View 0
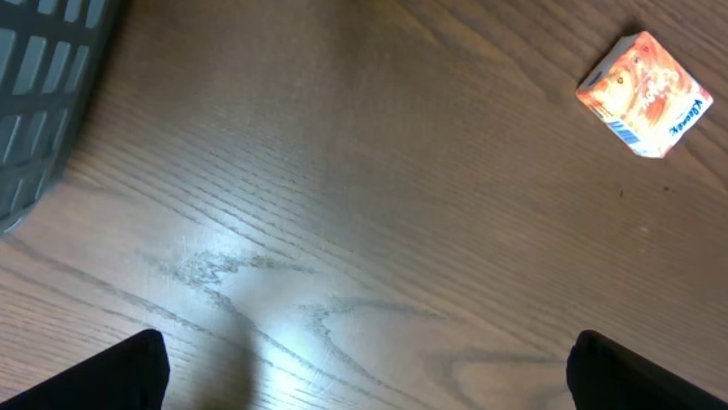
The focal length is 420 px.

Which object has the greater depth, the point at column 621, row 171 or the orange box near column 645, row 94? My answer is the point at column 621, row 171.
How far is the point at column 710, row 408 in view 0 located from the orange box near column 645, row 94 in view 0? Somewhere around 27.7 cm.
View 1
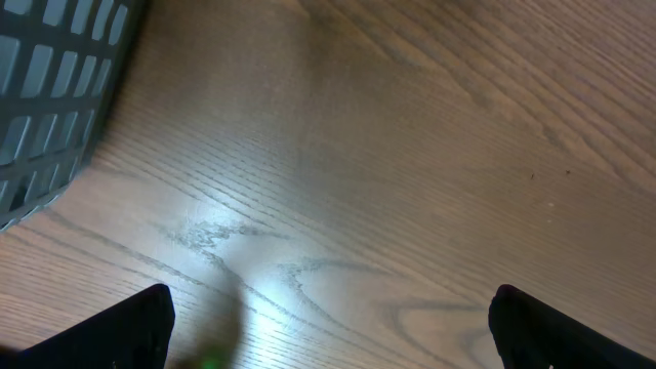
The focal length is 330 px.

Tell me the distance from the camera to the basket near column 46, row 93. 16.6 cm from the camera.
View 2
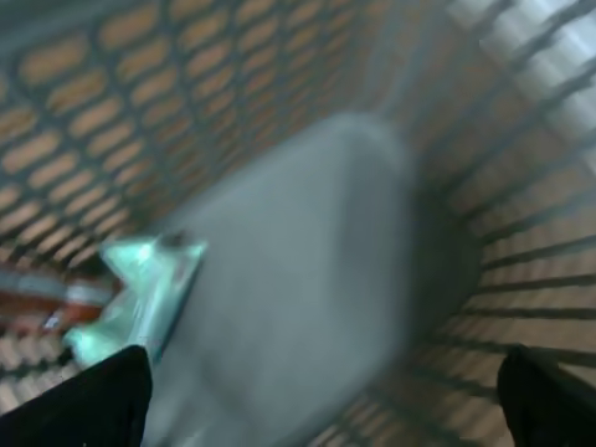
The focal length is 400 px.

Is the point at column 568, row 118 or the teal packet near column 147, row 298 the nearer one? The point at column 568, row 118 is the nearer one.
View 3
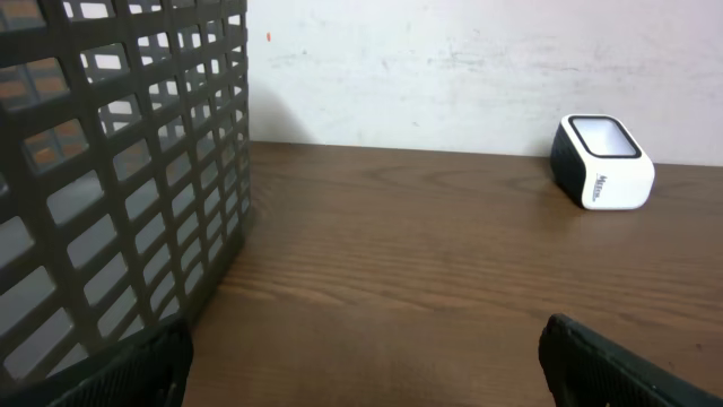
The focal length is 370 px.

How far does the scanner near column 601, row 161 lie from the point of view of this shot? I'd say 42.8 cm.
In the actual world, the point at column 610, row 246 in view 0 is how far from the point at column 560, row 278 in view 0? Roughly 4.8 cm in a straight line.
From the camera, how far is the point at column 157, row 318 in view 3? 22.6 cm from the camera.
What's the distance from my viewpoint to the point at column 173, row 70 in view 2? 23.3 cm.
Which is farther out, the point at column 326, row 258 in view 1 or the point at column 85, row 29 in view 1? Looks like the point at column 326, row 258 in view 1.
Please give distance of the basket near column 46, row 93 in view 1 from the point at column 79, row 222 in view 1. Estimated: 16.0 cm.
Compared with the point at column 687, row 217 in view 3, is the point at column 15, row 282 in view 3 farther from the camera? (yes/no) no
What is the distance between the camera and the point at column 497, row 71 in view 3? Somewhere near 52.1 cm.
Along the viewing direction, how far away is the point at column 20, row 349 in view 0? Estimated at 29.8 cm.
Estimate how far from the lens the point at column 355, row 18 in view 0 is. It's 27.5 cm away.
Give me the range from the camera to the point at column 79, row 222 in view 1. Estimated at 28.4 cm.
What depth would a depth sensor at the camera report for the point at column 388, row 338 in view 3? Close to 28.7 cm.
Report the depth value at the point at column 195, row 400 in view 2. About 34.2 cm from the camera.
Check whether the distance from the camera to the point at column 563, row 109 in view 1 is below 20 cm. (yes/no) no
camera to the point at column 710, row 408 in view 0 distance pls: Roughly 6.1 cm from the viewpoint.
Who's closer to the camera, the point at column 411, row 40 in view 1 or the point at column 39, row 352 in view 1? It looks like the point at column 39, row 352 in view 1 is nearer.
